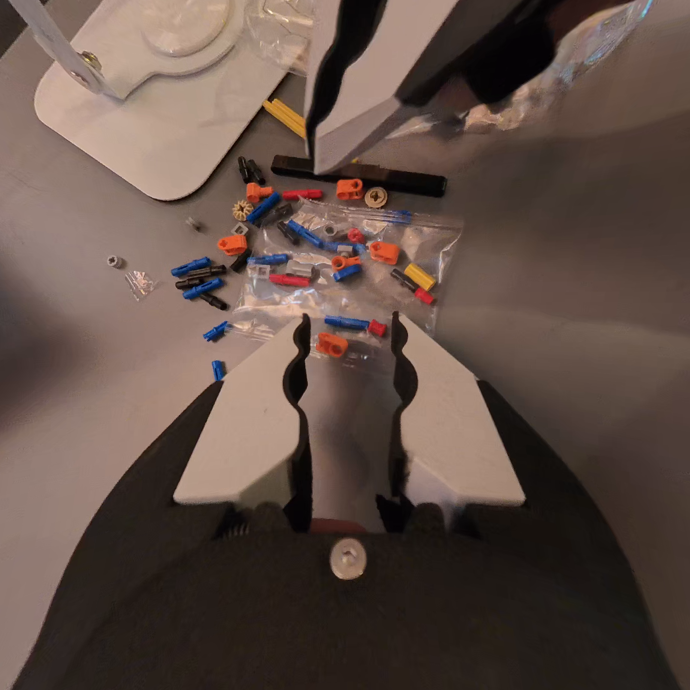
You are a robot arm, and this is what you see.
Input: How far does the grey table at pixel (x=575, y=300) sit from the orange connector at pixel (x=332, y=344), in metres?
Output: 0.123
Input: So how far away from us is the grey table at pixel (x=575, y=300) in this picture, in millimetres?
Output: 148
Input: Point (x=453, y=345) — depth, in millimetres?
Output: 155
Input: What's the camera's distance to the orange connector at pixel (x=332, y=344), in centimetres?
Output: 14.9
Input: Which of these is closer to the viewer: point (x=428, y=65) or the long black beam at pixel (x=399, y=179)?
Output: point (x=428, y=65)
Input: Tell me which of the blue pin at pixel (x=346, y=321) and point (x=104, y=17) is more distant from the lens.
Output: point (x=104, y=17)
